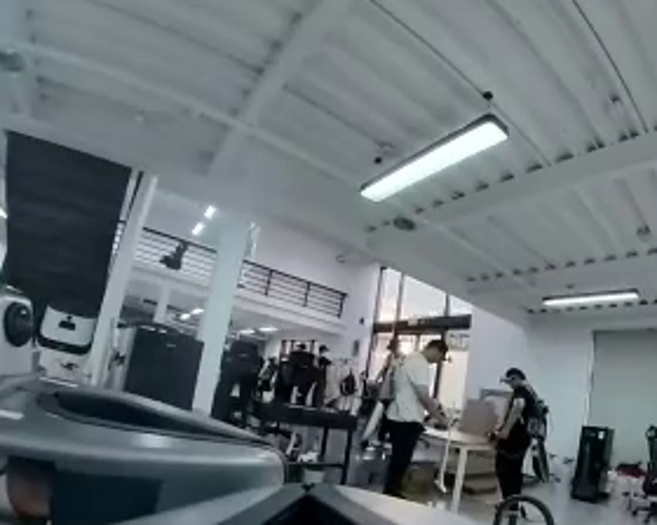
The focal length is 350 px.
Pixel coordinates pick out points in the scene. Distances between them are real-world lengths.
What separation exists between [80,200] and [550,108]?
13.254ft

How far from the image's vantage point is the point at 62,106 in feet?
8.021

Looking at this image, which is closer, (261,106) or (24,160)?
(261,106)

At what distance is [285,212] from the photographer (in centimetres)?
338.7

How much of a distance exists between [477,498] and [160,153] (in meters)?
4.800

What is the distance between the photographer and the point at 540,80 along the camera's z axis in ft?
5.673

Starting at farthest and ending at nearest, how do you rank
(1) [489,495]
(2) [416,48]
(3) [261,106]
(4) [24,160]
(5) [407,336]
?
(5) [407,336], (1) [489,495], (4) [24,160], (3) [261,106], (2) [416,48]

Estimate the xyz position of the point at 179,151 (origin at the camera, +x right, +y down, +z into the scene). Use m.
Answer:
(-1.272, -0.995, 2.936)

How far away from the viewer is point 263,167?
10.223ft

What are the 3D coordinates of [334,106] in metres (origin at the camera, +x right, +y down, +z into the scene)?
(0.041, -1.031, 2.303)

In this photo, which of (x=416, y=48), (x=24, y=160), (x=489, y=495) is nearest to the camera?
(x=416, y=48)

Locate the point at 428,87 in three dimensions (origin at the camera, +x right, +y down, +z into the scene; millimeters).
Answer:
(579, -1037, 2004)

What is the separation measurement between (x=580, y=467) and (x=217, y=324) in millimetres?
4968

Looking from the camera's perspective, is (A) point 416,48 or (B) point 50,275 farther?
(B) point 50,275

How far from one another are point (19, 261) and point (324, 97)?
3.323 metres

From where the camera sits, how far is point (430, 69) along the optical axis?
1.876 meters

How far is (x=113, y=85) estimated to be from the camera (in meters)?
2.253

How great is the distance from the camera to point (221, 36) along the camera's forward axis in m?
1.854

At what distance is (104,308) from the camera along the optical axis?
9.049 ft

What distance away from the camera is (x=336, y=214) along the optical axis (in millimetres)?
3704

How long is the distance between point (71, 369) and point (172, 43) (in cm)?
280.7

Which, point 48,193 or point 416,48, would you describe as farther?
point 48,193

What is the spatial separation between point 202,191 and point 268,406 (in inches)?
76.31
